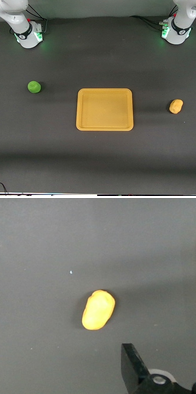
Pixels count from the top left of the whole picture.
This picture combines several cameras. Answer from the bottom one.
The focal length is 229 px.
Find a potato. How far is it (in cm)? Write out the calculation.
Position in the image: (98, 310)
Edge pixels: (91, 329), (105, 290)
Span in the image = √((105 - 91)² + (329 - 290)²) = 41 px
Actual span ≈ 9.2 cm
Distance from the camera = focal length · actual span / span in the image = 229 · 9.2 / 41 = 51.4 cm
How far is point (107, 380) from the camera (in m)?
0.572
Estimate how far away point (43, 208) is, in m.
0.497
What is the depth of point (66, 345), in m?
0.560
